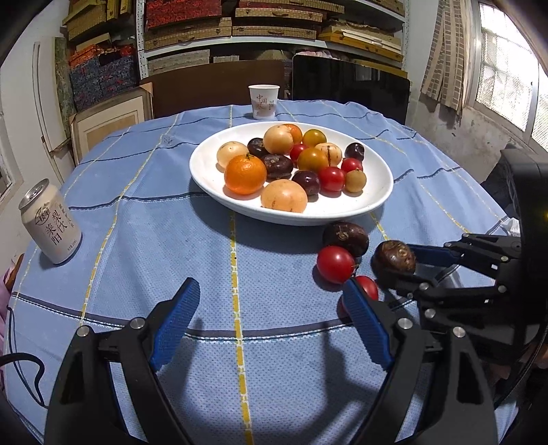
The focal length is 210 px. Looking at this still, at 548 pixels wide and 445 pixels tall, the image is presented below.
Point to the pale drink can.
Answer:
(51,223)

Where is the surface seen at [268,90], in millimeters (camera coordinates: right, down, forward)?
(-6, -303, 404)

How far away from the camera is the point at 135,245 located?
17.9 cm

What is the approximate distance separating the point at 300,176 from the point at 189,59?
4.226 ft

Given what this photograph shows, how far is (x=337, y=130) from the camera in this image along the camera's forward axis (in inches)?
17.01

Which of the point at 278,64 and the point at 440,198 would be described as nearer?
the point at 440,198

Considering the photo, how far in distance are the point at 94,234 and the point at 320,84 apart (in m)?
1.359

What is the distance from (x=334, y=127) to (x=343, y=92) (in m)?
0.990

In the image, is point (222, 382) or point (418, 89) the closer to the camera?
point (222, 382)

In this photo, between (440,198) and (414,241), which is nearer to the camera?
(414,241)

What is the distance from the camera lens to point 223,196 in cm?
17.4

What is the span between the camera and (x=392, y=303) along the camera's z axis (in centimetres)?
14.7

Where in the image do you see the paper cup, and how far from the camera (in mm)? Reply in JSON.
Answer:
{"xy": [262, 102], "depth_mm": 425}

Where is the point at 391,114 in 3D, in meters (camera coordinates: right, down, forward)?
(0.942, -0.867, 1.277)

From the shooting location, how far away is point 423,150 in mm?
370

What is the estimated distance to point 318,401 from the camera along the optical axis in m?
0.098

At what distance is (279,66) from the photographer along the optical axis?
3.370ft

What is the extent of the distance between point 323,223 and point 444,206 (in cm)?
24.1

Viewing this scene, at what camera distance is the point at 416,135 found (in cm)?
42.7
